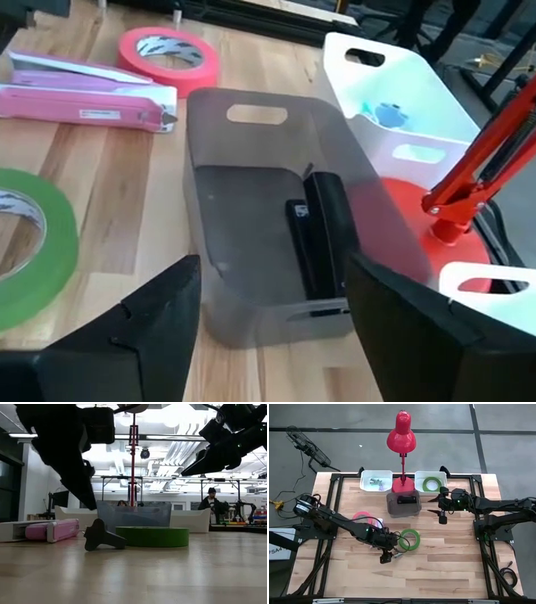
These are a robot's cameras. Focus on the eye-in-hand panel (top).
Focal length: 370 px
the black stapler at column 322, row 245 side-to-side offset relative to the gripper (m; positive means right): +0.05
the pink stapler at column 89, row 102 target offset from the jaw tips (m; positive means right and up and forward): [-0.15, +0.03, +0.26]
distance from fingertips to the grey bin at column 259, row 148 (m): 0.26
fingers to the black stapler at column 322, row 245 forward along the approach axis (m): 0.16
